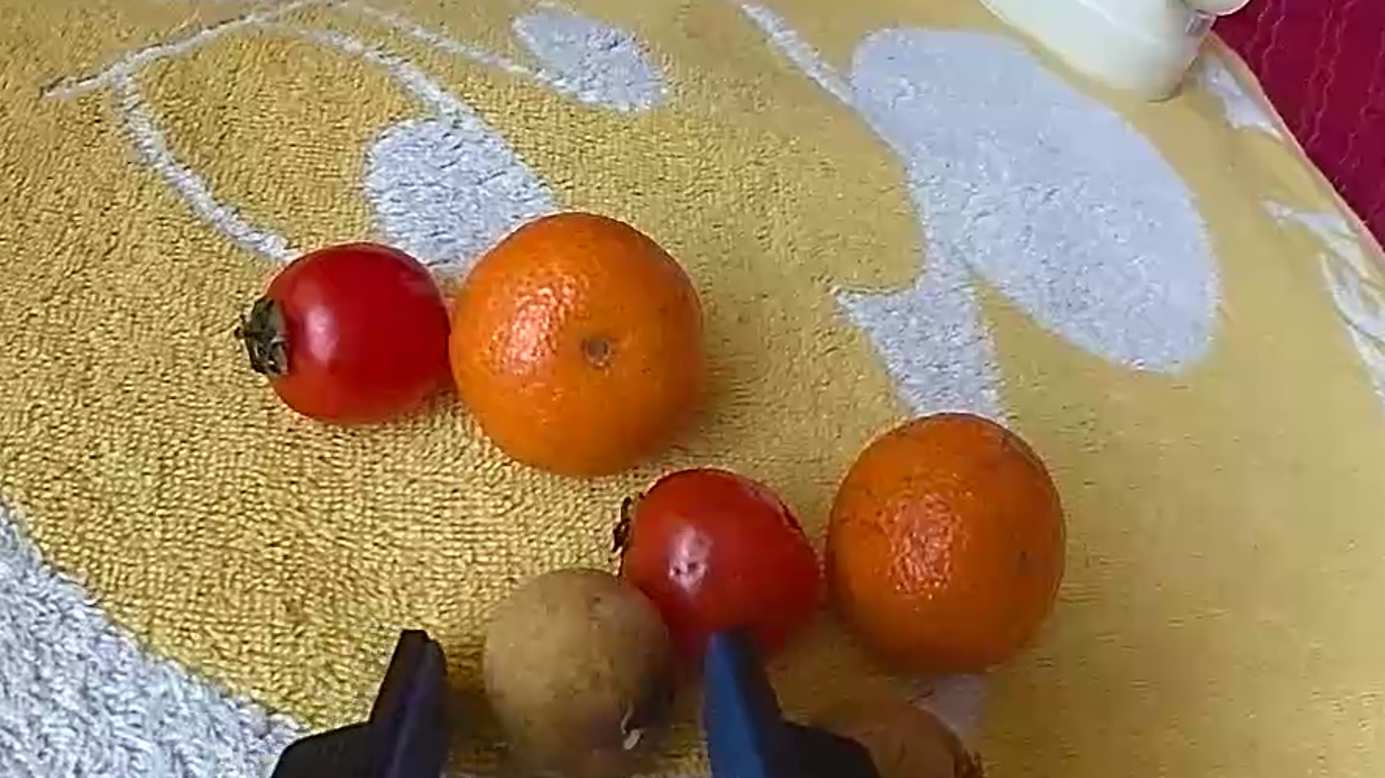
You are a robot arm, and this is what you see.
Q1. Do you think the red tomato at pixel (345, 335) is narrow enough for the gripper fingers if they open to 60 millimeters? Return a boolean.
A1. true

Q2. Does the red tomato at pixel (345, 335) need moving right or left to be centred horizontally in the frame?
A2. right

